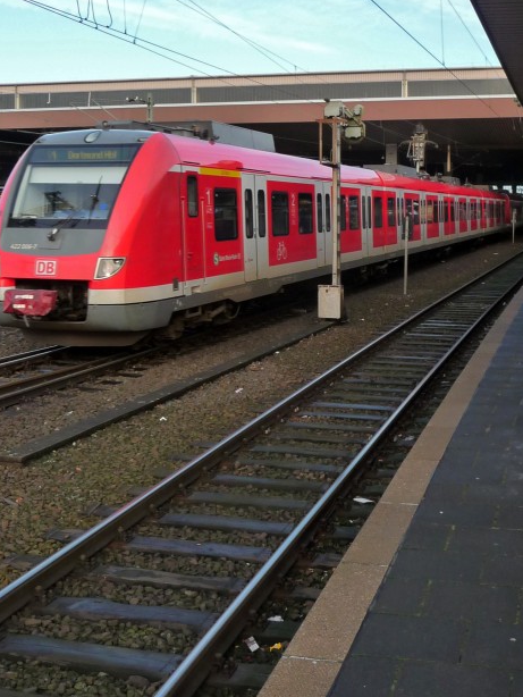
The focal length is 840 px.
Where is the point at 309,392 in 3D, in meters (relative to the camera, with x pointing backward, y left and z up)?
(-8.60, -0.49, -0.44)

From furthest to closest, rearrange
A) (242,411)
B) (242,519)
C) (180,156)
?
(180,156) > (242,411) > (242,519)

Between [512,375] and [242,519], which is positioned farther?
[512,375]

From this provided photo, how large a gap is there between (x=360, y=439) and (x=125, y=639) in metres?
3.46

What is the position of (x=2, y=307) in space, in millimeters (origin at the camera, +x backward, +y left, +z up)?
(-9972, 3018, 499)

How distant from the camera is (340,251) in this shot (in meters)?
17.2

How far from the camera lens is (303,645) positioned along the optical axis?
139 inches

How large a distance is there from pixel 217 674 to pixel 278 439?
351 cm

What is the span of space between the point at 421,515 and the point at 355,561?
0.77 metres

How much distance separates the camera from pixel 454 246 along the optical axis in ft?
118

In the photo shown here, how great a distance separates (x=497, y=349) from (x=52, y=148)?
6.10m

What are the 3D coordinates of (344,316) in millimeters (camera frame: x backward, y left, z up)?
(-14151, -1406, 553)

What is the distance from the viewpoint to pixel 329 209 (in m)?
16.8

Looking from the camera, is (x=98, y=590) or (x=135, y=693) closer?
(x=135, y=693)

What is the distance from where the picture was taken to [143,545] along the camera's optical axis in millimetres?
5058

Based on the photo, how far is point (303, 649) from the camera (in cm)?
350

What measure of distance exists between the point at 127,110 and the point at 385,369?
36369 mm

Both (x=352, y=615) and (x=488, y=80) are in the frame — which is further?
(x=488, y=80)

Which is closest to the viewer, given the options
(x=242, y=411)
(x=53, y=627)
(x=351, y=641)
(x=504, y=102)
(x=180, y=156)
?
(x=351, y=641)

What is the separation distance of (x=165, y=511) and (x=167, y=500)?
145 millimetres

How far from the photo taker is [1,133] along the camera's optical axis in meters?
46.7

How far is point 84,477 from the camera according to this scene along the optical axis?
20.7ft

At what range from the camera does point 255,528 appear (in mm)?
5257
